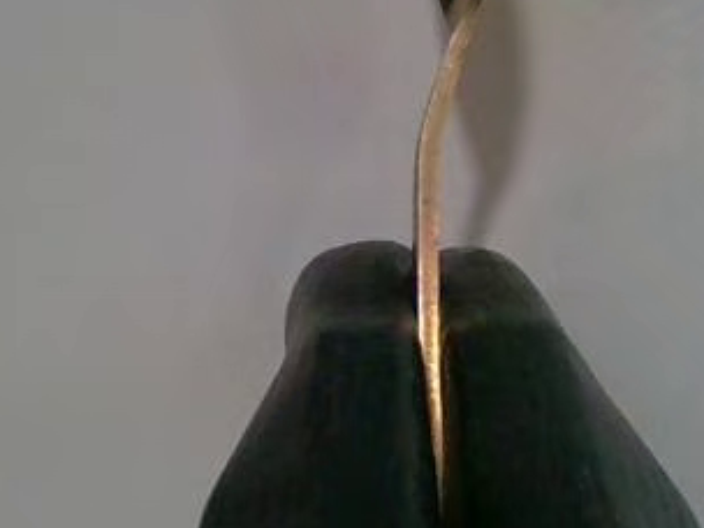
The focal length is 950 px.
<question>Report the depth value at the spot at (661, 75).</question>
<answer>104 mm.</answer>
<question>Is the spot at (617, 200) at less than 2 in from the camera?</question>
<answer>No.</answer>
